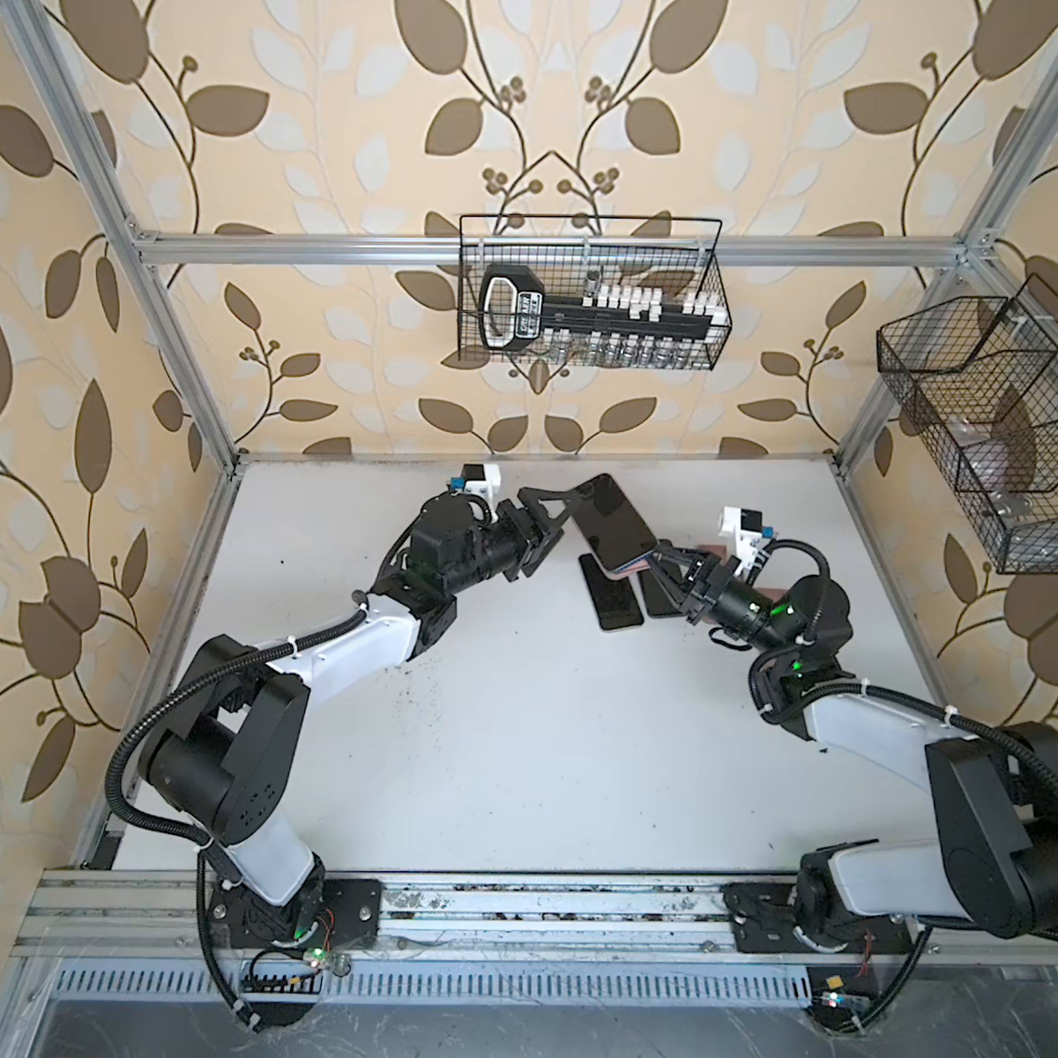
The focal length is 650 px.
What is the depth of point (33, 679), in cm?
77.1
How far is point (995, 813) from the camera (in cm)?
44.1
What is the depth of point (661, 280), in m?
0.954
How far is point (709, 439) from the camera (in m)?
1.225
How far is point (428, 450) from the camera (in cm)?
125.1
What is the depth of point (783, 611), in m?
0.648
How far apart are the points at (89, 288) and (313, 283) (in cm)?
29.7
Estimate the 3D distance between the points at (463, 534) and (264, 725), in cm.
27.8
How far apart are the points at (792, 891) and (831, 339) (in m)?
0.818
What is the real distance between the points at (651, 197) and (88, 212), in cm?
76.5
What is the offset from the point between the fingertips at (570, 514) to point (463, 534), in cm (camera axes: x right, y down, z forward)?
-12.7, 2.3, -14.5
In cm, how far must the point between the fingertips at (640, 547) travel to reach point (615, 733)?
28.7
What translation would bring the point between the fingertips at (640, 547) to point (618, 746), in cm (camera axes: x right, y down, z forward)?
-0.7, 27.5, 10.3
